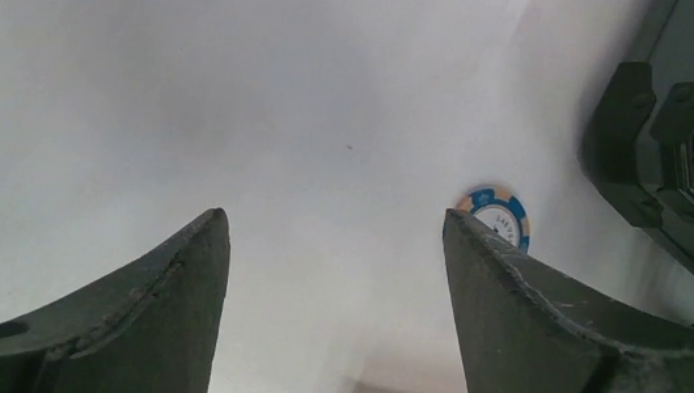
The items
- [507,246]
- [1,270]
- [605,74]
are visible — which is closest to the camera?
[507,246]

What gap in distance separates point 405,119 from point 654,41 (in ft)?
0.360

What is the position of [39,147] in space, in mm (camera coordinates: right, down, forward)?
(-82, -13, 148)

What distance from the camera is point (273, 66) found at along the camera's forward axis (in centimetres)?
17.3

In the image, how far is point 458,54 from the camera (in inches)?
7.98

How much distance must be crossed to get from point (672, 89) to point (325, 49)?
0.126 metres

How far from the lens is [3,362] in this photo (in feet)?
0.167

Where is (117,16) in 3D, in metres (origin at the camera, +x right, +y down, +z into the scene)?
(-0.064, -0.050, 0.151)

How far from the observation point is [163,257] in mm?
108

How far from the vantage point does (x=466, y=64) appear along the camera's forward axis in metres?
0.205

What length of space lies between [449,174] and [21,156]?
0.138 meters

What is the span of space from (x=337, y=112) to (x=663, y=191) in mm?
117

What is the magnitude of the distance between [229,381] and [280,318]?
0.080ft

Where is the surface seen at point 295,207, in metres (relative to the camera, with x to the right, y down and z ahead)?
(-0.017, 0.003, 0.182)

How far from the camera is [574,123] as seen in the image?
0.762 ft

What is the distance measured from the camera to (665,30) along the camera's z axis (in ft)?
0.712

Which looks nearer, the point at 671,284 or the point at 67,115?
the point at 67,115

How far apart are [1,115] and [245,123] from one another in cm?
6.5

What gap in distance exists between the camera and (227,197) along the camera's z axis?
17.2cm

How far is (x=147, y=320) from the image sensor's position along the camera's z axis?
87mm

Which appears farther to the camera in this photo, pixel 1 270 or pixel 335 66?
pixel 335 66

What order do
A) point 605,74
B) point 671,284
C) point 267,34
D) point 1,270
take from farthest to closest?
point 671,284
point 605,74
point 267,34
point 1,270

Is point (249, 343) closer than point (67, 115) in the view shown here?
No
